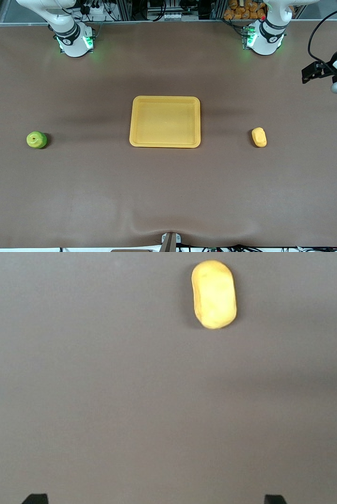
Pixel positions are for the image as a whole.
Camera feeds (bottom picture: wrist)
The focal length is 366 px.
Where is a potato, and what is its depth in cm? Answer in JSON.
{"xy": [214, 294], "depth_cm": 48.6}
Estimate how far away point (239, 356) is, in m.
0.560
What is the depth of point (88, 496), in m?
0.653
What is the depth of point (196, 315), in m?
0.523
